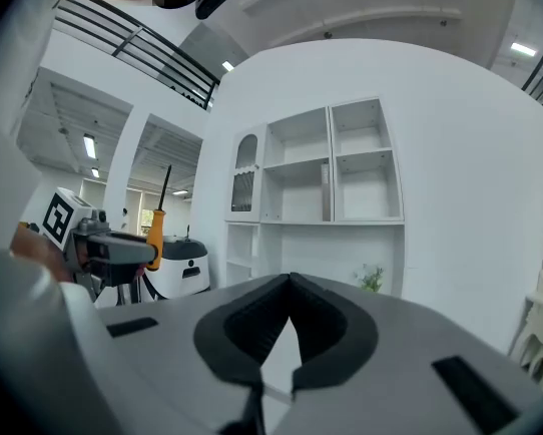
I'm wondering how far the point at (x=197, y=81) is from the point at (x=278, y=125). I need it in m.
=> 2.428
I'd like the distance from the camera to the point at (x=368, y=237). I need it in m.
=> 0.719
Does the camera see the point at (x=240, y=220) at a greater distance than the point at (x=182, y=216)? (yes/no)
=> No
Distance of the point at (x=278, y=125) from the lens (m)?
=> 0.871
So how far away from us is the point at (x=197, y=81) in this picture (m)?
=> 1.921
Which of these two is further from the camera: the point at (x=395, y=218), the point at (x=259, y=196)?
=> point at (x=259, y=196)
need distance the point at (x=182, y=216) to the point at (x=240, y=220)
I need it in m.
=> 6.011
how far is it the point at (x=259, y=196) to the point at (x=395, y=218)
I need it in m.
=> 0.661
